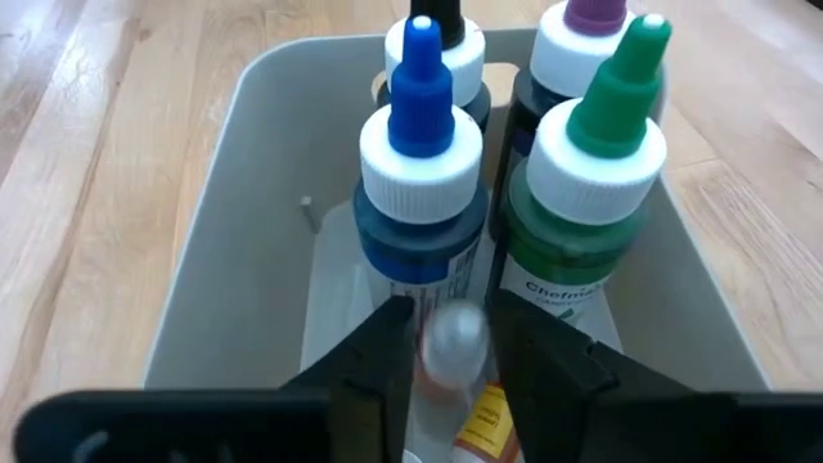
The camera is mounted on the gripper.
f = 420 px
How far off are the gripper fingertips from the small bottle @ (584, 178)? about 4.6 cm
